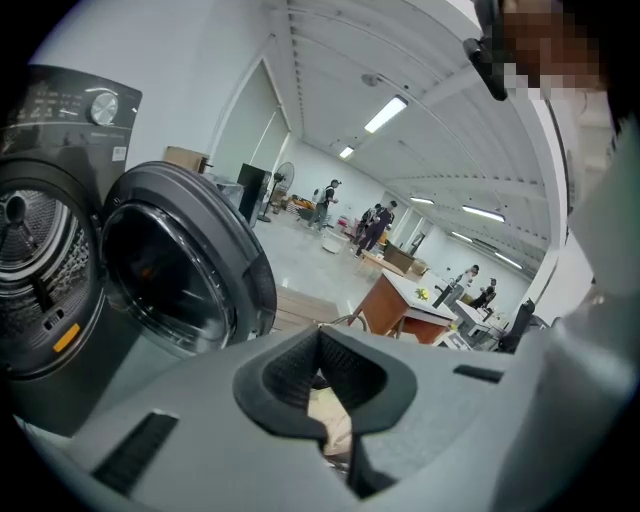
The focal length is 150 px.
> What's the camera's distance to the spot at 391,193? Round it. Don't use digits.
four hundred eighty-seven centimetres
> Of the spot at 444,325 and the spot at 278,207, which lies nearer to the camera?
the spot at 444,325
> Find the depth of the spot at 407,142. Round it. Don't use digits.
two hundred thirty-nine centimetres
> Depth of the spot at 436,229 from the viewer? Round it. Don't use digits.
four hundred eighty-three centimetres
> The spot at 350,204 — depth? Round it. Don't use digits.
five hundred eight centimetres
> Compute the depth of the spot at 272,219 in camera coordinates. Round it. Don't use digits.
three hundred sixty-four centimetres
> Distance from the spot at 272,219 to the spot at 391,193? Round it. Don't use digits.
four hundred fourteen centimetres
